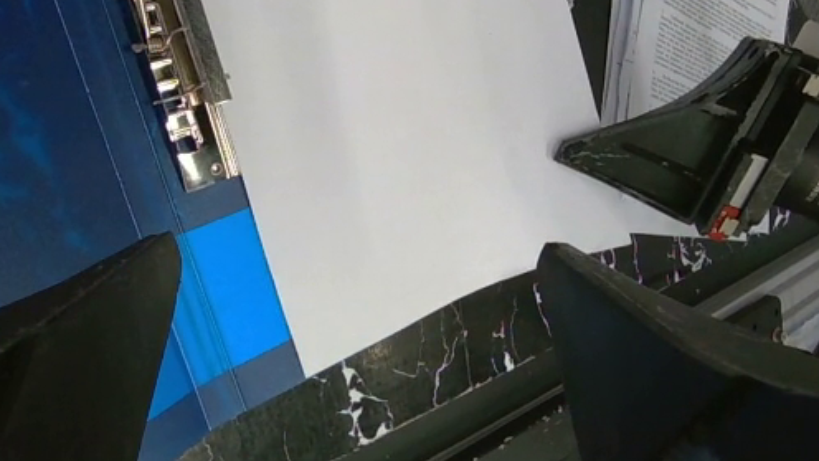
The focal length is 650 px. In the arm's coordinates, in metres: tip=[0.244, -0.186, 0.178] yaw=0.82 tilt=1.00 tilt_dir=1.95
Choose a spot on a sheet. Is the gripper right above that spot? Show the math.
Sheet: at (369, 20)
Spot straight below the gripper: (160, 213)
Error right in the picture ~ 0.107 m
Error up in the picture ~ 0.100 m
Picture right, in the arm's axes = (cos(yaw), sin(yaw)) = (cos(0.82), sin(0.82)) = (0.682, 0.731)
Picture up, in the arm's axes = (-sin(yaw), cos(yaw)) = (-0.731, 0.682)
Move = error right * picture right + error up * picture up = 0.107 * (0.682, 0.731) + 0.100 * (-0.731, 0.682) = (0.000, 0.146) m
Target = tip + move = (0.244, -0.186) + (0.000, 0.146) = (0.244, -0.040) m
Length of the move = sqrt(0.000**2 + 0.146**2) = 0.146 m
Lined up (within 0.02 m)? 0.146 >= 0.02, so no
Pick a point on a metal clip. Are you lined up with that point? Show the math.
Metal clip: at (185, 68)
Spot straight below the gripper: (160, 213)
Error right in the picture ~ 0.008 m
Error up in the picture ~ 0.065 m
Picture right, in the arm's axes = (cos(yaw), sin(yaw)) = (cos(0.82), sin(0.82)) = (0.682, 0.731)
Picture up, in the arm's axes = (-sin(yaw), cos(yaw)) = (-0.731, 0.682)
Move = error right * picture right + error up * picture up = 0.008 * (0.682, 0.731) + 0.065 * (-0.731, 0.682) = (-0.042, 0.050) m
Target = tip + move = (0.244, -0.186) + (-0.042, 0.050) = (0.202, -0.136) m
Length of the move = sqrt((-0.042)**2 + 0.050**2) = 0.065 m
Lined up (within 0.02 m)? 0.065 >= 0.02, so no
